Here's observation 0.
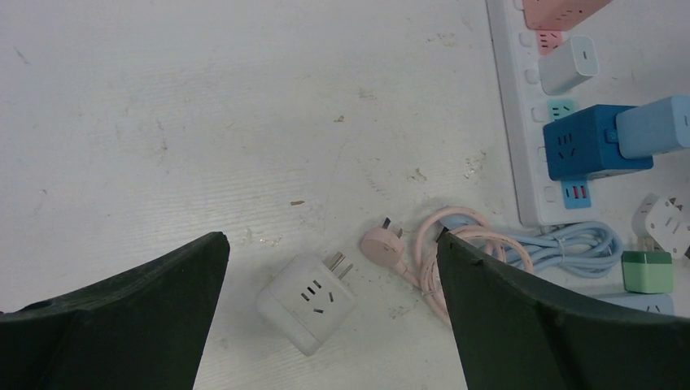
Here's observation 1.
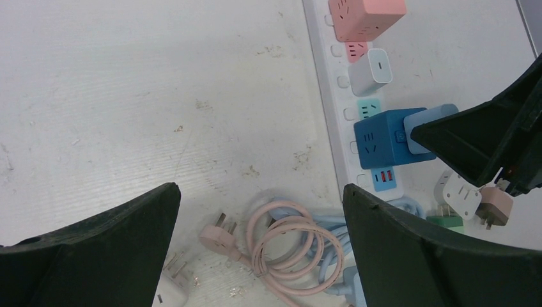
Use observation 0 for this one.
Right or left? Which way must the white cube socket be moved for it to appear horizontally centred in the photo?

left

